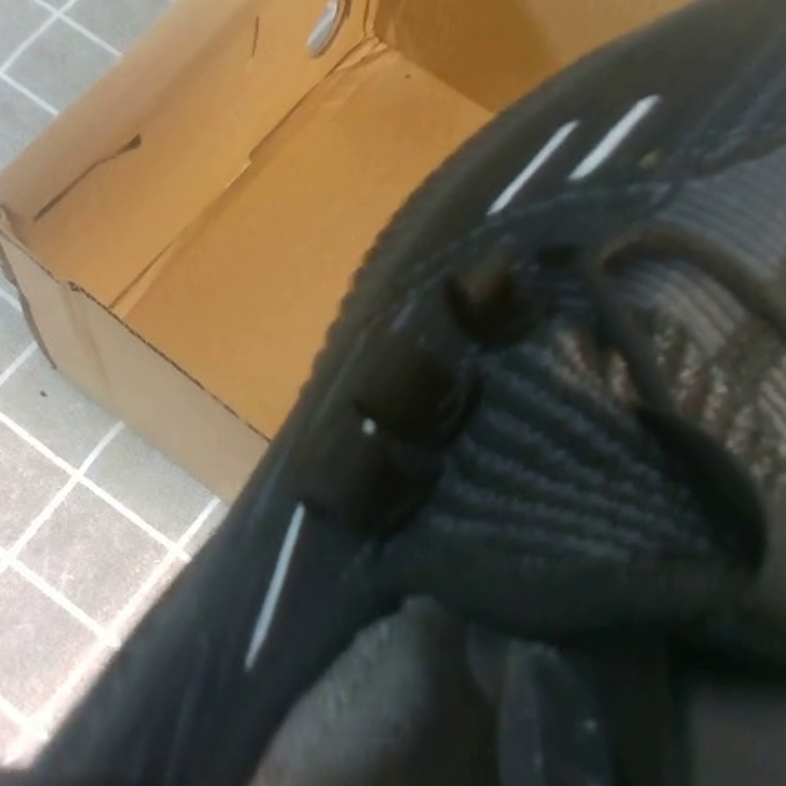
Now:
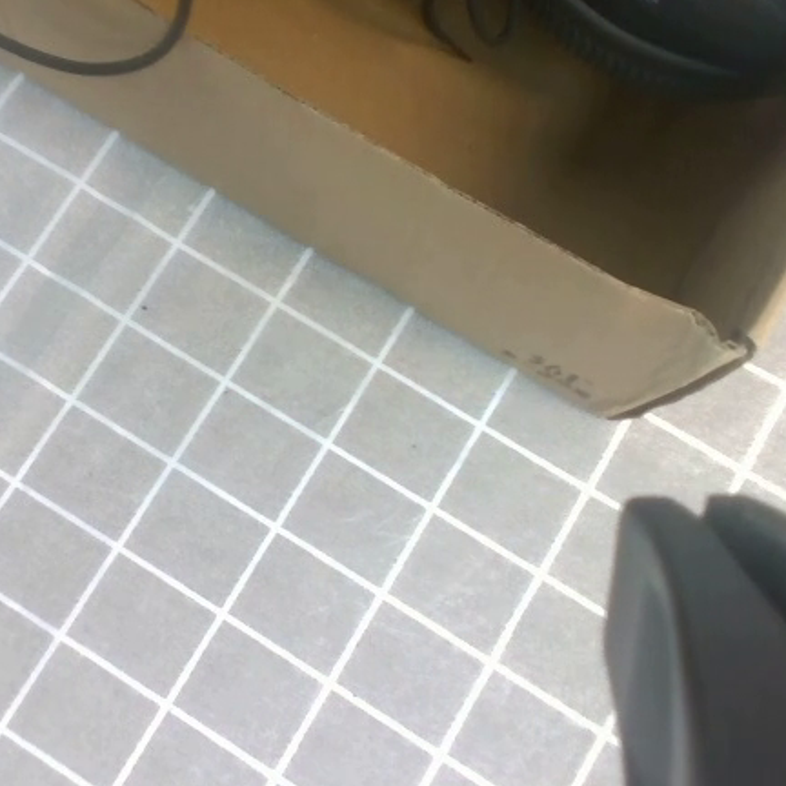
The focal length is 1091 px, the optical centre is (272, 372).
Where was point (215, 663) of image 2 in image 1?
out of view
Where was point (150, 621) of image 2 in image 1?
out of view
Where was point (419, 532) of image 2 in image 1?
out of view
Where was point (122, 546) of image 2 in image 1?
out of view
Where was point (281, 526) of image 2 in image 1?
out of view
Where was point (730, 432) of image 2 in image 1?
out of view
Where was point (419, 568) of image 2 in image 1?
out of view
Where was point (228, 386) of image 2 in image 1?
out of view
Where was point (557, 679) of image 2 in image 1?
out of view
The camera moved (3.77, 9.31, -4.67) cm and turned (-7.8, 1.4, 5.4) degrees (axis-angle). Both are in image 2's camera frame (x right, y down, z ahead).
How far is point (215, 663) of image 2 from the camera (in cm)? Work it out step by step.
In image 1: out of view, so can't triangulate
Depth ≈ 41.8 cm
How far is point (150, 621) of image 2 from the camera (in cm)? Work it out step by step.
In image 1: out of view, so can't triangulate
Depth ≈ 42.1 cm
